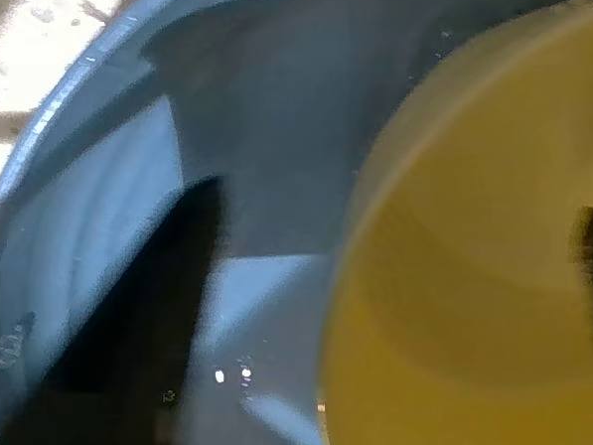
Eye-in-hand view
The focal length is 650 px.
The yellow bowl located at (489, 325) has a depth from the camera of 0.149 m.
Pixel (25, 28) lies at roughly 0.134 m from the camera.
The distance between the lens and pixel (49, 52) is 0.137 m.
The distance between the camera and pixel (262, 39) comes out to 0.133 m.
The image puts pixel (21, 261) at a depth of 0.144 m.
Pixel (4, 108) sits 0.141 m from the camera.
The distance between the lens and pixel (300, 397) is 0.175 m.
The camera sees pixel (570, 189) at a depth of 0.144 m.
